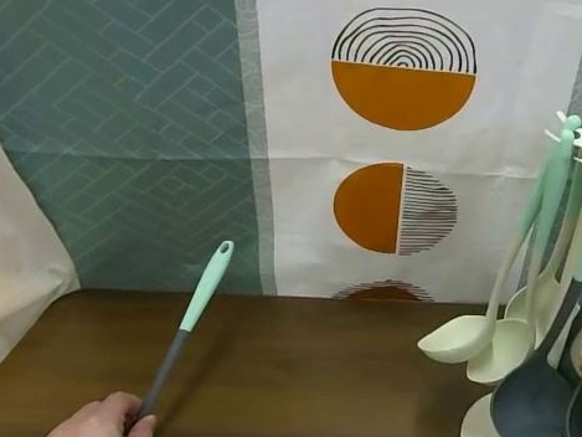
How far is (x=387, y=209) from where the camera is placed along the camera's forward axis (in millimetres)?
703

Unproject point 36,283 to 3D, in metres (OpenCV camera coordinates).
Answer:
(-0.300, 0.087, 0.825)

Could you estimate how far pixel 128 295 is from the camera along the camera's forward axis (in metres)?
0.871

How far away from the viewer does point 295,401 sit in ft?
2.245

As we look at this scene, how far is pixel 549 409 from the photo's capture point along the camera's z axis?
50.1 centimetres

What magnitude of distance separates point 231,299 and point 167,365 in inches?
8.17

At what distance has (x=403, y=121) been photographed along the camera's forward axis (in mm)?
632

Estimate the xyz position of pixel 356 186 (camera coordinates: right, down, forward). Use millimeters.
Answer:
(79, -42, 698)

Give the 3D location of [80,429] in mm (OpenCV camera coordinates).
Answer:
(-165, 192, 546)

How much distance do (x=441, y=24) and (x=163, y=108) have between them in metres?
0.302

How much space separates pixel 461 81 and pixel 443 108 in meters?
0.039

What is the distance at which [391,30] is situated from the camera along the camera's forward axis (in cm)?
57.9

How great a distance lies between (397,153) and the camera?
663 millimetres

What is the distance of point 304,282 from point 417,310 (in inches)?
6.33

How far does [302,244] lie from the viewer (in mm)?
776

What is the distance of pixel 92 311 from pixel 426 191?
1.549 feet

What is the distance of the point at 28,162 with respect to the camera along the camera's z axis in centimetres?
72.0

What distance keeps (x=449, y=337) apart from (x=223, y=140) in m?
0.340
